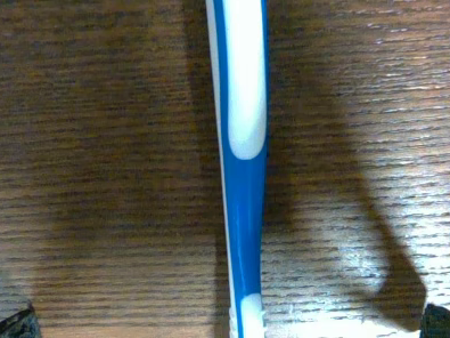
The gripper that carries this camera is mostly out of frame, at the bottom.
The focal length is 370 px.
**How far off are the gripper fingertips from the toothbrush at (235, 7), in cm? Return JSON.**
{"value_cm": 7}

